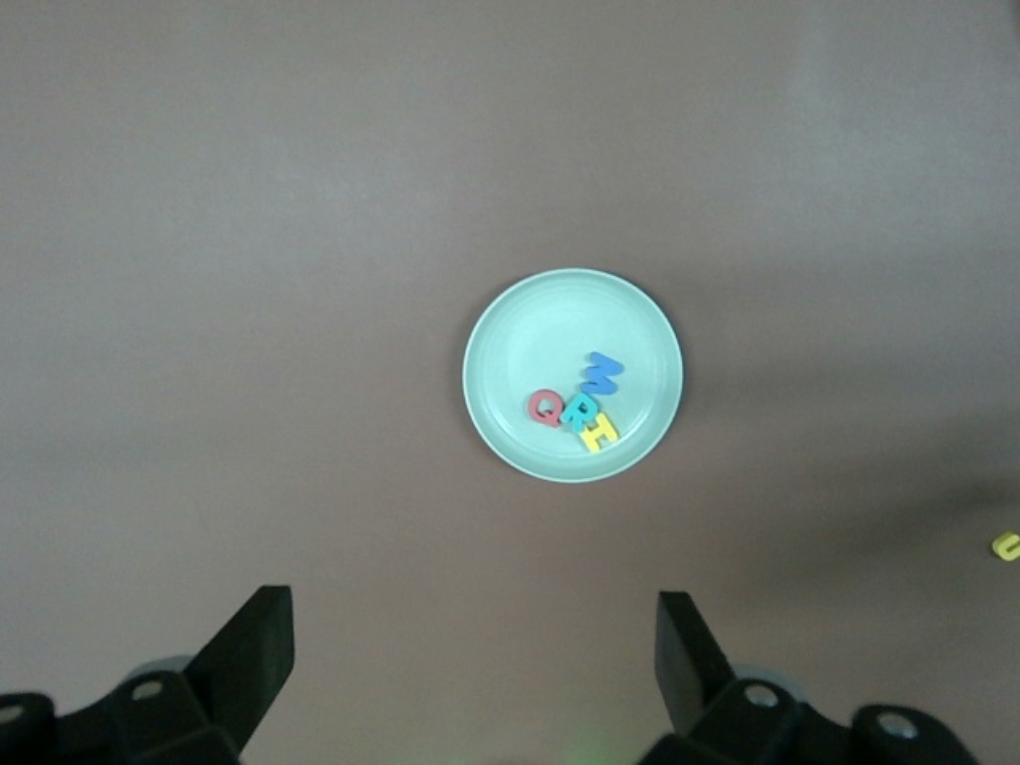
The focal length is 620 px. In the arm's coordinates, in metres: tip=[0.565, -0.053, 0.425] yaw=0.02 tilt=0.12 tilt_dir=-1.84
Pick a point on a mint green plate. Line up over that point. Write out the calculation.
Mint green plate: pixel (533, 341)
Where the gripper would land: (519, 364)
Gap right in the image ~ 0.013 m
Gap up in the image ~ 0.021 m
Image right, in the arm's axes = (cos(yaw), sin(yaw)) = (cos(0.02), sin(0.02)) = (1.000, 0.020)
Image up, in the arm's axes = (-sin(yaw), cos(yaw)) = (-0.020, 1.000)
Move = gap right * image right + gap up * image up = 0.013 * (1.000, 0.020) + 0.021 * (-0.020, 1.000) = (0.013, 0.021) m
Target = tip + move = (0.565, -0.053) + (0.013, 0.021) = (0.578, -0.032) m
Distance to move = sqrt(0.013**2 + 0.021**2) = 0.025 m
Lined up already (within 0.02 m)? 0.025 >= 0.02, so no
